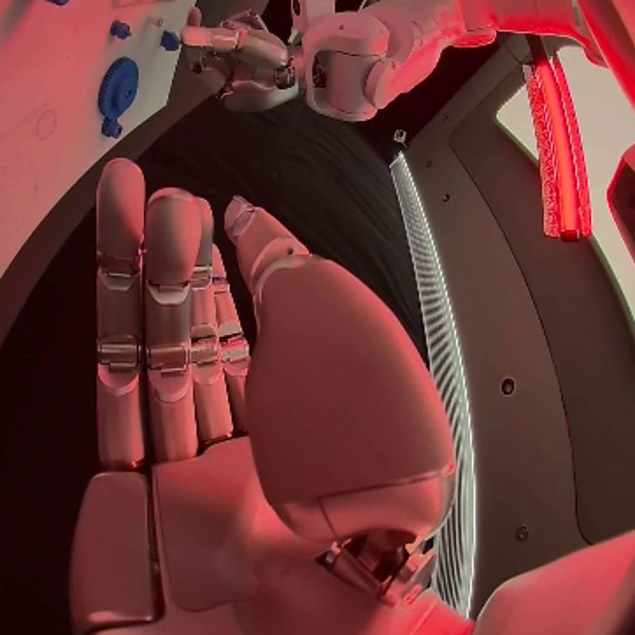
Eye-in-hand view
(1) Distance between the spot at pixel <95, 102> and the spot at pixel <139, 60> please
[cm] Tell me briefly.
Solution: Around 7.7 centimeters, point to point.
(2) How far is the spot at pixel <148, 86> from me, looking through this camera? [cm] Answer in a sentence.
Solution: That's 20.6 centimeters.
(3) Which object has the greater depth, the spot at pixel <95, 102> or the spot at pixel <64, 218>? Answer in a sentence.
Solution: It would be the spot at pixel <64, 218>.
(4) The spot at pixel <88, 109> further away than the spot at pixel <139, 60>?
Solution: No.
